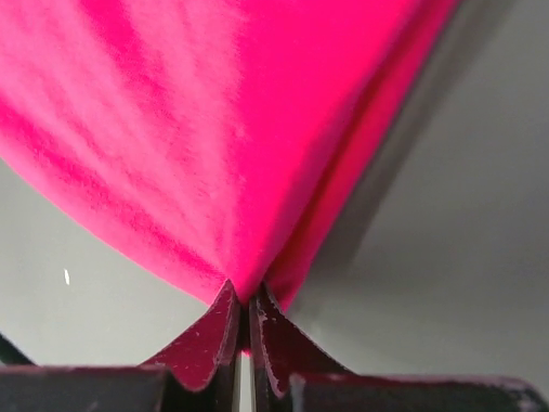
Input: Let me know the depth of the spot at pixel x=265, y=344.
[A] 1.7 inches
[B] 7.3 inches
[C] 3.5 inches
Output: C
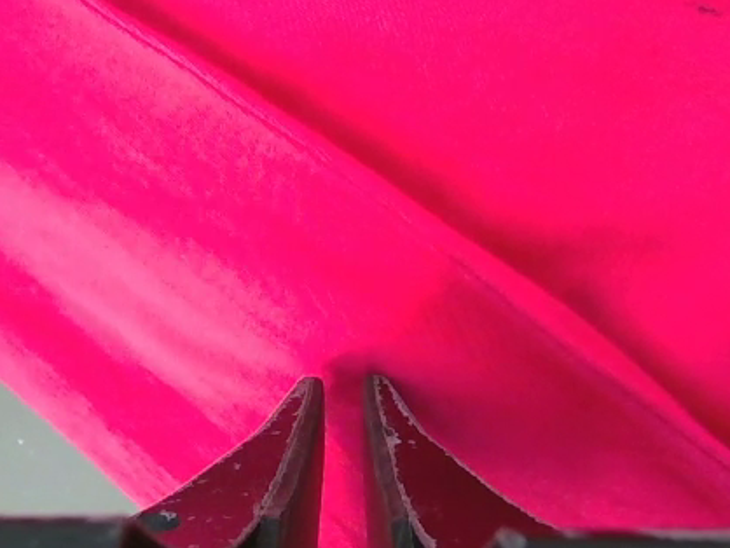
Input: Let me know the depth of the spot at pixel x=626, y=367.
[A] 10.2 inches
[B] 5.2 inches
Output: B
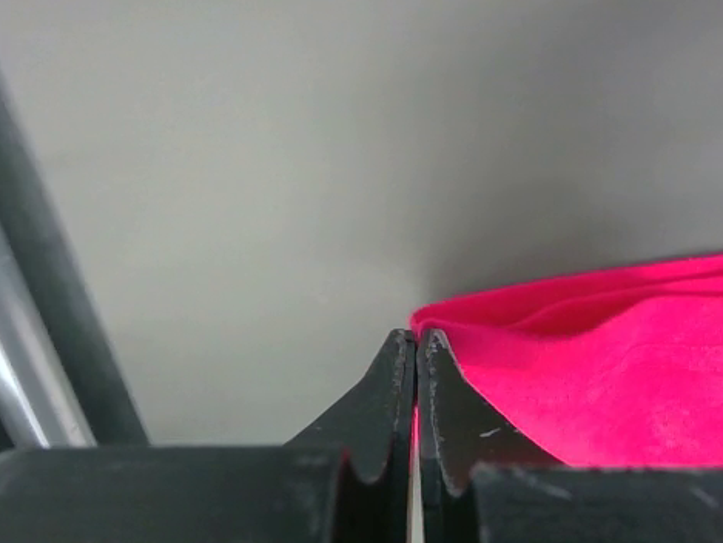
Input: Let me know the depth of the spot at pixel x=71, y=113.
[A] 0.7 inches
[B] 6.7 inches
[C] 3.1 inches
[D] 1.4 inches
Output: B
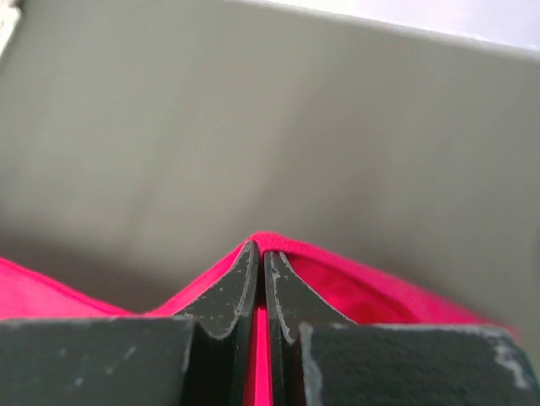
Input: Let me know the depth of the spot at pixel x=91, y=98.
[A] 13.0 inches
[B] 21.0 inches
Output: A
